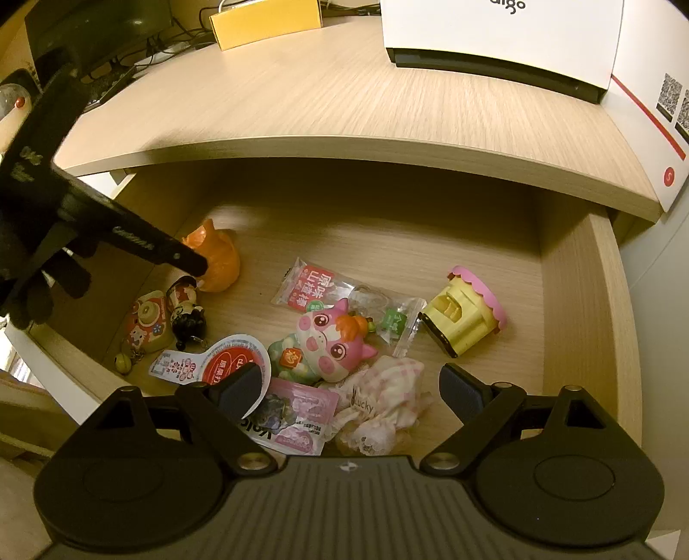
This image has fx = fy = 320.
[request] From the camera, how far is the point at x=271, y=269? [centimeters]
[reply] 28.6
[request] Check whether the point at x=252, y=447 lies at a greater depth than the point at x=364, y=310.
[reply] no
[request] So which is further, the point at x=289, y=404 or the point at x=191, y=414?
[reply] point at x=289, y=404
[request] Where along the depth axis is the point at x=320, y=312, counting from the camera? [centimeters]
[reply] 22.2
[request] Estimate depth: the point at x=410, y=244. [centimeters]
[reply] 28.2
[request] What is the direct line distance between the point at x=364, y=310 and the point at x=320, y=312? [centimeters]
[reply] 3.8
